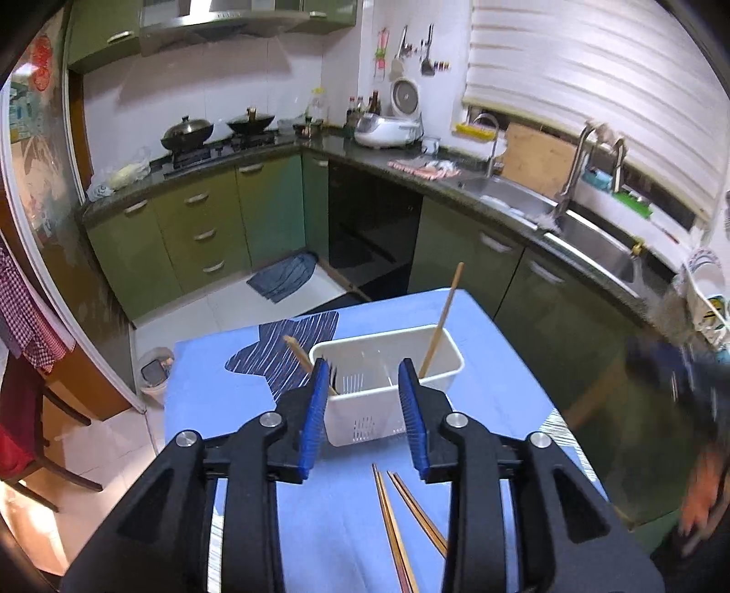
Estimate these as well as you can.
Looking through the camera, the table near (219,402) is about 0.37 metres away.
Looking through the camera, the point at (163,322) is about 1.41 metres away.
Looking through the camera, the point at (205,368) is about 0.42 metres away.
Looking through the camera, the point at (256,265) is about 1.73 metres away.
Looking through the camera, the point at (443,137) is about 1.31 metres away.
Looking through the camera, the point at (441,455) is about 0.07 metres away.
